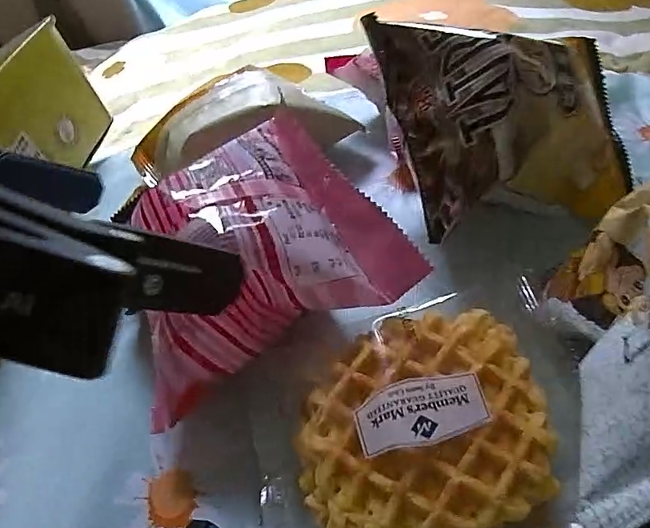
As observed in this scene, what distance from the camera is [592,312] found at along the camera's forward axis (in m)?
0.139

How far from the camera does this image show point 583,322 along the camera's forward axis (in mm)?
141

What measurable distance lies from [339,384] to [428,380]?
0.030 m

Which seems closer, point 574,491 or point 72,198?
point 574,491

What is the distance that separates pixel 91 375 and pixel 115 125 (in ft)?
3.192

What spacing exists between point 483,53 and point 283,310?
12.6 cm

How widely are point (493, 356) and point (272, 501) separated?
0.309ft

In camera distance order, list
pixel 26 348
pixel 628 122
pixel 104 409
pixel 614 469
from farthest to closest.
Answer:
1. pixel 628 122
2. pixel 104 409
3. pixel 614 469
4. pixel 26 348

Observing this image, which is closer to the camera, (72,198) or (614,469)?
(614,469)

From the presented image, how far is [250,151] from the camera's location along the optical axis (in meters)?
0.210

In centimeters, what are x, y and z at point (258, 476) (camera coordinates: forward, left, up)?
(17.1, 2.7, -7.7)

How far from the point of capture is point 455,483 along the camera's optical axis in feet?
0.414

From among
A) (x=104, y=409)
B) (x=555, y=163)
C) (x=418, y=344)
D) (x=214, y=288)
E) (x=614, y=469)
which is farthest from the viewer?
(x=104, y=409)

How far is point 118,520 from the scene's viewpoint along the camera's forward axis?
0.576ft

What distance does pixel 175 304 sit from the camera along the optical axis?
0.122 meters

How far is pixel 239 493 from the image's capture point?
169 mm

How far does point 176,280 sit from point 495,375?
0.327ft

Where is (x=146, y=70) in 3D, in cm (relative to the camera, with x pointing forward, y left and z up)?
(102.0, 41.7, 46.0)

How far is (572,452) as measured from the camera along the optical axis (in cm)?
13.9

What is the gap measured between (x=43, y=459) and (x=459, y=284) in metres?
0.219

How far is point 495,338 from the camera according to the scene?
0.510ft

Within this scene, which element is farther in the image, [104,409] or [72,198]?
[104,409]

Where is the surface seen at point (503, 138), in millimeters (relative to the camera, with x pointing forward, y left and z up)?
(180, -66, 52)
